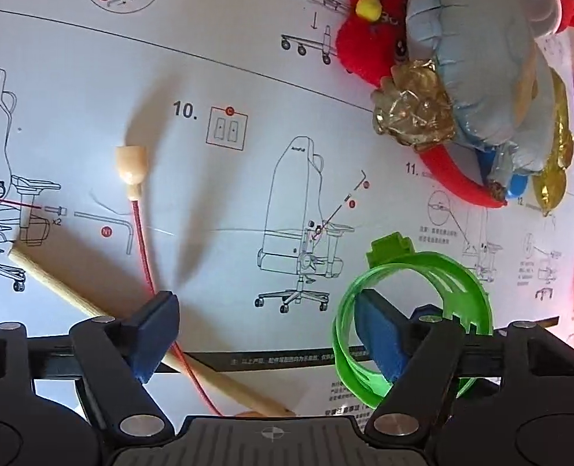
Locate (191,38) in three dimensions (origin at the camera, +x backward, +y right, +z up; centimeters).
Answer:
(-16.6, -4.0, 8.2)

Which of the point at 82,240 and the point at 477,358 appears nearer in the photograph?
the point at 477,358

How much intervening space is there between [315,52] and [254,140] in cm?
5.7

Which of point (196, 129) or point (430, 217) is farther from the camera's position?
point (430, 217)

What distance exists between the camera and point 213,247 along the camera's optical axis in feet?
0.592

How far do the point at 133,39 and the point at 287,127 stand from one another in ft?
0.262

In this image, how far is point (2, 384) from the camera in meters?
0.065

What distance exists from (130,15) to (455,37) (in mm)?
132

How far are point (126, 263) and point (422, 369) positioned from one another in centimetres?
12.3

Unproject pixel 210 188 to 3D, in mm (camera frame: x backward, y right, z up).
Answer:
(-178, -32, 18)

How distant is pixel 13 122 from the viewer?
132 millimetres

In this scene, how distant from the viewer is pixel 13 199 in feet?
0.444

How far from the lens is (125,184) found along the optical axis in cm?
15.8

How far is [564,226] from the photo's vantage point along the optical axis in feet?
1.210

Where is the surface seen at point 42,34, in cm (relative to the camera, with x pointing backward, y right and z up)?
(-13.4, -9.4, 7.4)

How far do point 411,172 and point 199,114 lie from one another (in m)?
0.128

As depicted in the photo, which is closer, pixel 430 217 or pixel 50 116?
pixel 50 116

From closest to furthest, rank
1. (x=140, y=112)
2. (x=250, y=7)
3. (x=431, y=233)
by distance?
(x=140, y=112) < (x=250, y=7) < (x=431, y=233)

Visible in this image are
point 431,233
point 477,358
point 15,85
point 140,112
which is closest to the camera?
point 477,358

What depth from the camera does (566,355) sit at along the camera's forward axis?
7.2cm

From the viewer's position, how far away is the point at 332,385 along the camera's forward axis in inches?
8.73

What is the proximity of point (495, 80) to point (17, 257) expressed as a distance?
199 mm

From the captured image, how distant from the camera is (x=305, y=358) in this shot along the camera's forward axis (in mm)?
211
